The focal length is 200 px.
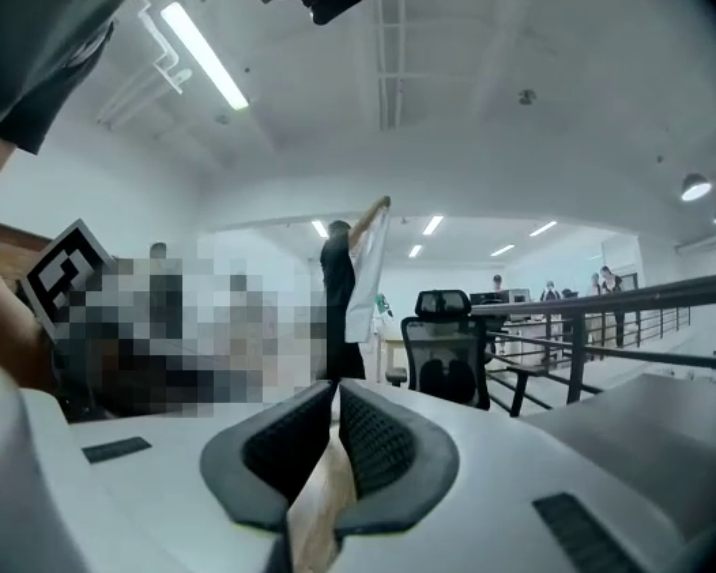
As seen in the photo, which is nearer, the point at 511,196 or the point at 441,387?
the point at 441,387

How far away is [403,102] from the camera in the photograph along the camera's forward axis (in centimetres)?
211.1

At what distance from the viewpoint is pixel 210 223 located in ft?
9.010

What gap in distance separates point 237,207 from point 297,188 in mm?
1012

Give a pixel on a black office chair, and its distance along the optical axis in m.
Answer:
(444, 340), 1.197 m

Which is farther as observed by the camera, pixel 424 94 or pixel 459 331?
pixel 424 94

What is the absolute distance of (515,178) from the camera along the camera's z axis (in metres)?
2.463

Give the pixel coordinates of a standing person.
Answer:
(346, 287)

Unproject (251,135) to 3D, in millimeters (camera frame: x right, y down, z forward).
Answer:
(-1412, -2071, 2180)

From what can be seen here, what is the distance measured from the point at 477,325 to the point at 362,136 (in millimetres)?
2841

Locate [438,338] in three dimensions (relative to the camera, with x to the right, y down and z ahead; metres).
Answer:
(0.488, 0.310, 1.206)

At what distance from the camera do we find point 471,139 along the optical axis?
244.0cm

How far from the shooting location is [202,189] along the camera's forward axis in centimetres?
277.5

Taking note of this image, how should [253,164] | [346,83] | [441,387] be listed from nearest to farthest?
[441,387], [346,83], [253,164]

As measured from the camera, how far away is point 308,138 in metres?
2.452

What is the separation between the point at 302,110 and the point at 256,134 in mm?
724

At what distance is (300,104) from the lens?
1.921 m

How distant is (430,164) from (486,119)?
115.8 centimetres

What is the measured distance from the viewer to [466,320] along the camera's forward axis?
1.185 m
